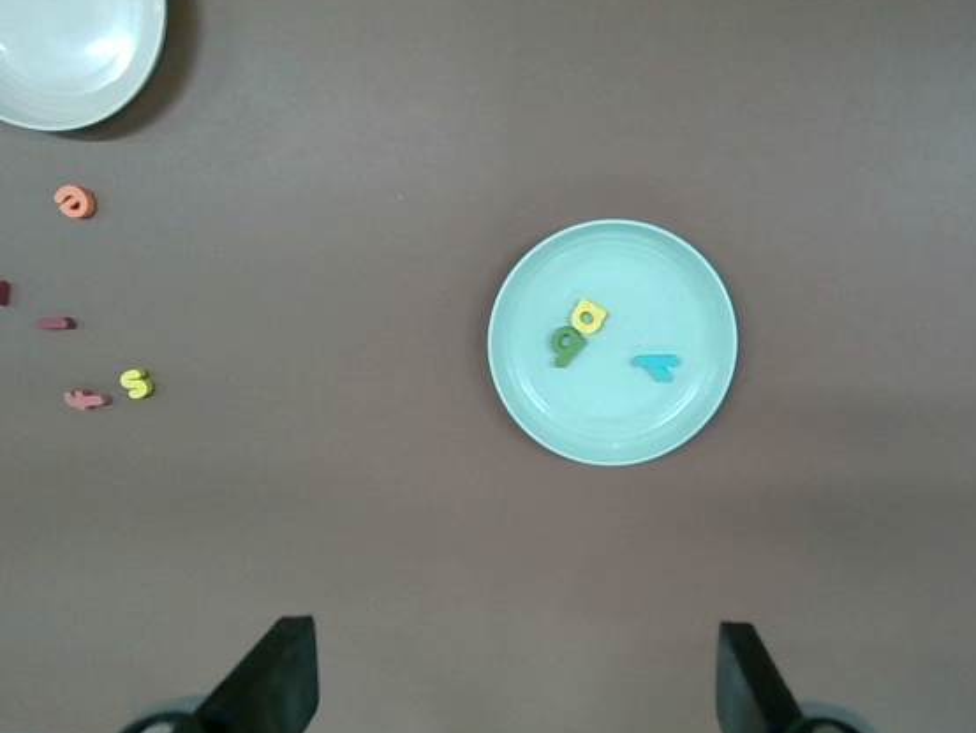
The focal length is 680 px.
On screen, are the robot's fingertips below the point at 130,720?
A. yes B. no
B.
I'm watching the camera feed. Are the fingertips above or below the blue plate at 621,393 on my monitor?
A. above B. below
B.
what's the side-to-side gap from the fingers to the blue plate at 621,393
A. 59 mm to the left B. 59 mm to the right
B.
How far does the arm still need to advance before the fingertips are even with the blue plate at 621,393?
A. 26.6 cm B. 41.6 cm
B.
